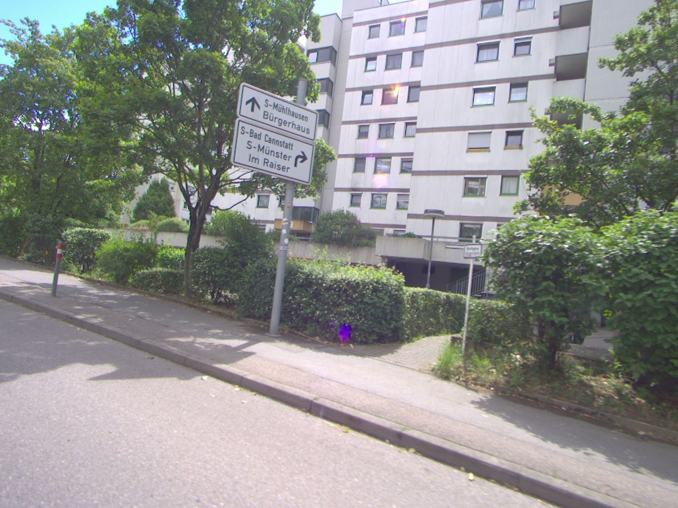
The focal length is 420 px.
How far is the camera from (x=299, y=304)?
7.72 meters

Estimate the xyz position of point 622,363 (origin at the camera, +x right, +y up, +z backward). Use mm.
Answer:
(4009, -1487, -5809)

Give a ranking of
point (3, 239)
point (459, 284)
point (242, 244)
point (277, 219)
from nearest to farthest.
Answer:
point (242, 244) < point (3, 239) < point (459, 284) < point (277, 219)

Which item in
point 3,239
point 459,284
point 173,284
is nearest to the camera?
point 173,284

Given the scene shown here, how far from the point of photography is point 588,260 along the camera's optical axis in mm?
4994

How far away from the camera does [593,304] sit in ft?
16.9

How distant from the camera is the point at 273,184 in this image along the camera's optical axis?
957 cm

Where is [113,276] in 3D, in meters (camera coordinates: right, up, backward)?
(-6.07, -0.59, -11.34)

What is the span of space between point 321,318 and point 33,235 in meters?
11.9

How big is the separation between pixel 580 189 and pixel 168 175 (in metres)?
10.4

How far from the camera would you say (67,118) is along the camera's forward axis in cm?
1542

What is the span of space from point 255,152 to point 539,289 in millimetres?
4836

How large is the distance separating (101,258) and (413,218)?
63.1 feet

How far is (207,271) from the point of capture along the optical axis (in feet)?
32.2

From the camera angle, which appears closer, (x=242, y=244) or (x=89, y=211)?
(x=242, y=244)

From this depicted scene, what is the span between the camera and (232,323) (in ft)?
26.3

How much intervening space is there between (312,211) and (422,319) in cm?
2782

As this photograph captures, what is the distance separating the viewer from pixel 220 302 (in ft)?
32.5

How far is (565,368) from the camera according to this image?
5760 millimetres

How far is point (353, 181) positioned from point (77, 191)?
22433 mm

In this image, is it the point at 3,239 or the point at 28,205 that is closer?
the point at 28,205

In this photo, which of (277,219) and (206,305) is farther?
(277,219)

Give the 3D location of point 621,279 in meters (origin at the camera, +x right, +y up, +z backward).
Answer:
(3.24, -0.28, -4.72)
